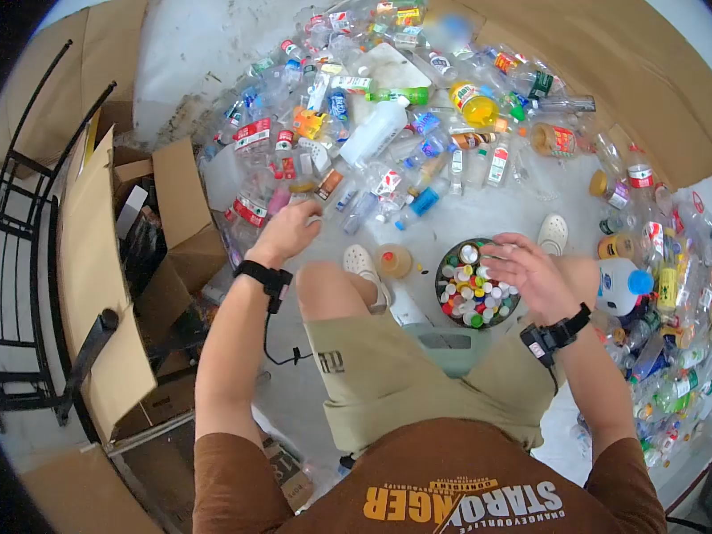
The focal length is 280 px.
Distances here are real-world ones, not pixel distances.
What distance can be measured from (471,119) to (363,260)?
0.599m

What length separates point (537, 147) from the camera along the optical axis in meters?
0.704

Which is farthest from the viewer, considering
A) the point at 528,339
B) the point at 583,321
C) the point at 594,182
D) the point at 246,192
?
the point at 246,192

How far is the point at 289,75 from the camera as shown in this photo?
0.901 meters

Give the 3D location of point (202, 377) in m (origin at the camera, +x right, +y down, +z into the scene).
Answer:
(-0.181, 0.126, 0.264)

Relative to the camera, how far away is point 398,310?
0.890 metres

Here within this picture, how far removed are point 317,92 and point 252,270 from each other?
2.677ft

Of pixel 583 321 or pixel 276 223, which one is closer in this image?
pixel 583 321

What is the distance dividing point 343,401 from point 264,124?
38.27 inches

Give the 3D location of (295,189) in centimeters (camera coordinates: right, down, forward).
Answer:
(-22.2, -28.1, 95.3)

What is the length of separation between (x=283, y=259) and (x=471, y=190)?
2.221 feet

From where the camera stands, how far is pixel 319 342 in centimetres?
46.5

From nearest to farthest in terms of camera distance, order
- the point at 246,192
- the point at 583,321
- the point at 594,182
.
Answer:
the point at 583,321, the point at 594,182, the point at 246,192

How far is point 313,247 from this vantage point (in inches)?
37.56

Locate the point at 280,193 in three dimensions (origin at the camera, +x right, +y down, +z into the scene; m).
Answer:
(-0.278, -0.265, 0.947)

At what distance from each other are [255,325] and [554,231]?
84.6 cm

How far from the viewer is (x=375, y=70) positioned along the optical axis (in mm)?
838

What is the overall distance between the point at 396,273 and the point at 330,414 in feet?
1.492

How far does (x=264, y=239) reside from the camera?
376mm

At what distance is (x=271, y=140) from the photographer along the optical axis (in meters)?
0.941

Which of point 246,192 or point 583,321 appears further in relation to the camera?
point 246,192

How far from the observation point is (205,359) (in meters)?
0.276

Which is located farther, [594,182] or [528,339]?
[594,182]
